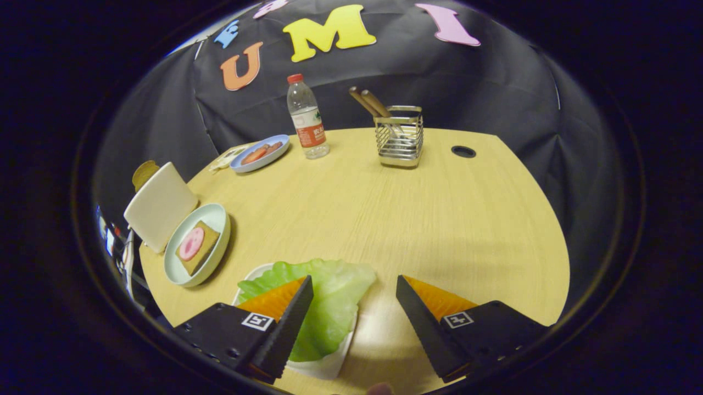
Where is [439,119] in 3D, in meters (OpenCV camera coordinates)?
(0.291, -0.331, 0.513)

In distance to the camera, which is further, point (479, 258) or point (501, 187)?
point (501, 187)

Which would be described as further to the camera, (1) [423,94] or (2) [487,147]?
(1) [423,94]

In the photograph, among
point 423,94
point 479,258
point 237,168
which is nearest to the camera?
point 479,258

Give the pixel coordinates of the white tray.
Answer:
[324,366]

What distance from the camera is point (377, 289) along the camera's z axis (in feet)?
0.486

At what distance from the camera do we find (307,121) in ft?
1.055

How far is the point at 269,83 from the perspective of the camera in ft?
1.764

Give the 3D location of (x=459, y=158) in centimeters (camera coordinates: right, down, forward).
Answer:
(21.2, -9.9, 30.9)

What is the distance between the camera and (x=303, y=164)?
0.388m

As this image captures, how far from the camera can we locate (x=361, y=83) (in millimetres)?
490

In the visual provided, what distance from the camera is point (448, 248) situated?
16.8 centimetres

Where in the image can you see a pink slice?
(191, 243)

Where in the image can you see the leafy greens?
(329,296)

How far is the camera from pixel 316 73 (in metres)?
0.489

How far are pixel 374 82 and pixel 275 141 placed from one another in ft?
1.390

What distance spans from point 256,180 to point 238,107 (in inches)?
26.74

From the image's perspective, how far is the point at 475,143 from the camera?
0.356 meters

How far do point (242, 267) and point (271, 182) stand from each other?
0.224m

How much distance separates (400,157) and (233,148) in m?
0.860
